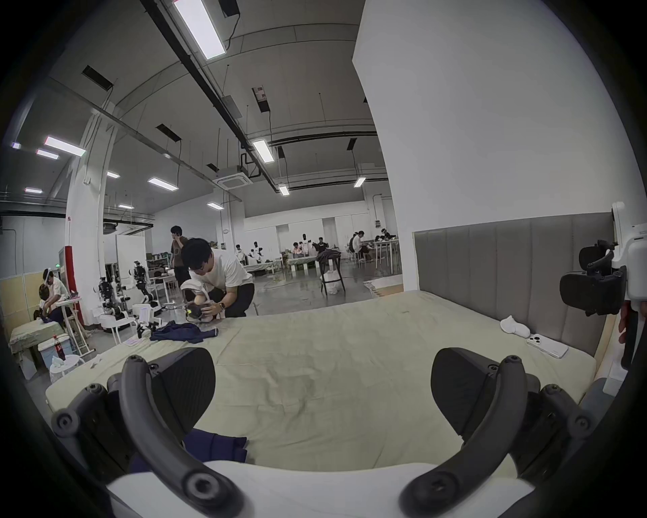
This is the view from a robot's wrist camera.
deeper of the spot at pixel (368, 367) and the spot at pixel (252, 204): spot at pixel (252, 204)
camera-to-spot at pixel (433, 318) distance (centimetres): 71
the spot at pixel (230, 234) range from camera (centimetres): 769
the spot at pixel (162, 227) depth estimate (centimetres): 711
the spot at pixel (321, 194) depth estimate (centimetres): 790
